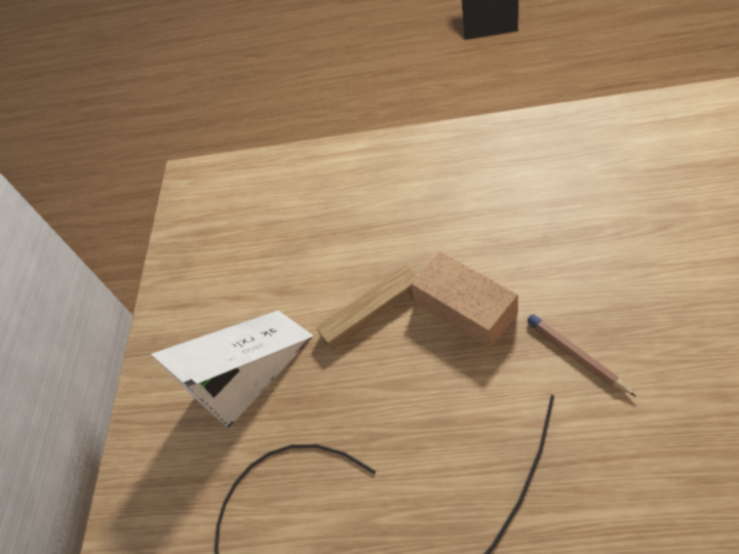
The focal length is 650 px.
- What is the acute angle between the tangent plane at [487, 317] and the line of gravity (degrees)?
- 90°
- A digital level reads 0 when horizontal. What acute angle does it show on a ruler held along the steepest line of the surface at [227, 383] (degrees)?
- 90°
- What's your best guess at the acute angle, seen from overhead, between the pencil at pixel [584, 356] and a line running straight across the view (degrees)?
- 48°
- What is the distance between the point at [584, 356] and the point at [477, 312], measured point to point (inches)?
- 4.1 in
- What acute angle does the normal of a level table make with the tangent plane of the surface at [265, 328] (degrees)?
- 52°
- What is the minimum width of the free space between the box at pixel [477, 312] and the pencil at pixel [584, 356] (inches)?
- 0.5 in
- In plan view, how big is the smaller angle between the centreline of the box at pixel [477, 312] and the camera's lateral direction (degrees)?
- 41°
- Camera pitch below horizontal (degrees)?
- 54°
